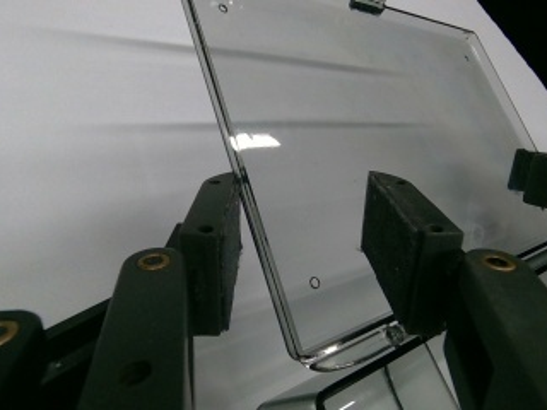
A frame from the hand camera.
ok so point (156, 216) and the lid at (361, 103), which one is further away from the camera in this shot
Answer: The lid at (361, 103).
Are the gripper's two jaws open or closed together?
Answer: The gripper's jaws are open, with a wide gap between them.
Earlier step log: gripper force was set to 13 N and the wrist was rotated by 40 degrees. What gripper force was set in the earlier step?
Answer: The gripper force was set to 13 N.
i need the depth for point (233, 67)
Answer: 17.9 cm.
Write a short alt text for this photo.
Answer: Black robot gripper over a clear plastic panel
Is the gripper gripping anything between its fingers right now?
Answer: No, the fingers are apart and nothing is clamped between them.
